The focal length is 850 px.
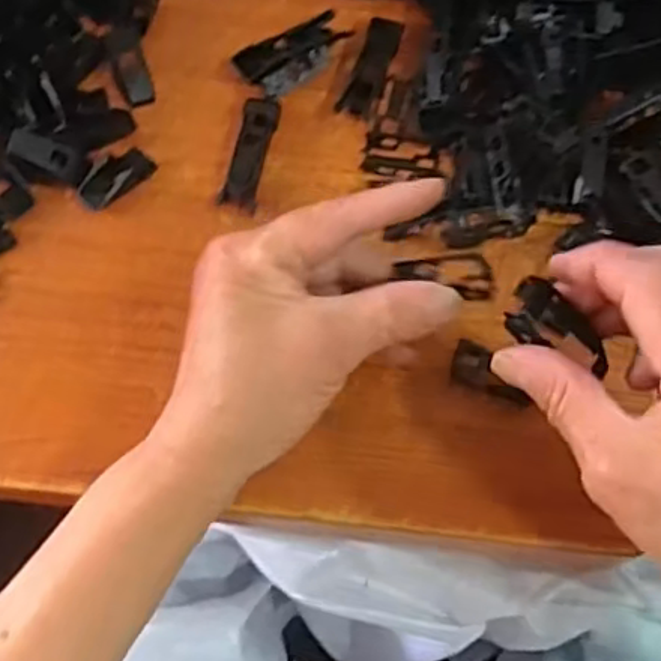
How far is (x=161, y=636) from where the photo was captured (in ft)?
1.373

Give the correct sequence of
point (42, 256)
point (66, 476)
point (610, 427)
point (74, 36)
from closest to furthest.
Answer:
point (610, 427)
point (66, 476)
point (42, 256)
point (74, 36)

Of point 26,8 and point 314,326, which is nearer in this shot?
point 314,326

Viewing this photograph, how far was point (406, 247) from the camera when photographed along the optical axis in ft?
1.370

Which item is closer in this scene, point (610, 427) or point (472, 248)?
point (610, 427)

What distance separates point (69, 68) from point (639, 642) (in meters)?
0.426

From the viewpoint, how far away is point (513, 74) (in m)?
0.440

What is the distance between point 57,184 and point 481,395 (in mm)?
231

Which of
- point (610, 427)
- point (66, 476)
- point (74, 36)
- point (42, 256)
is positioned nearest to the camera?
point (610, 427)

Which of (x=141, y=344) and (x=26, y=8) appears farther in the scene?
(x=26, y=8)

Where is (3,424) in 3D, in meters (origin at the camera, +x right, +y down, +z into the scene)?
(-0.146, 0.042, 0.376)

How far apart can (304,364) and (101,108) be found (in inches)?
8.14

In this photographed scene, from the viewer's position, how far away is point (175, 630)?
423mm

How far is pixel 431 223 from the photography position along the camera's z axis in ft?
1.376

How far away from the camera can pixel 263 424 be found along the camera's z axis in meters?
0.315

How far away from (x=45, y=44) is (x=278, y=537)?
0.945ft

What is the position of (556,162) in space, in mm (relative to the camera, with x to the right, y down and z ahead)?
(110, -82, 420)

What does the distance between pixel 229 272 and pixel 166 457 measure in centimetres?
7.3

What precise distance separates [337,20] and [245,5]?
5.5cm

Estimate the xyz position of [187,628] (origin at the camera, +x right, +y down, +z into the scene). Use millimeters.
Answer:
(-71, 147, 427)

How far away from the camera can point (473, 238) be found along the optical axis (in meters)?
0.421

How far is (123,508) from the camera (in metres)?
0.311

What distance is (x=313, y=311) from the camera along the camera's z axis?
32.4 centimetres
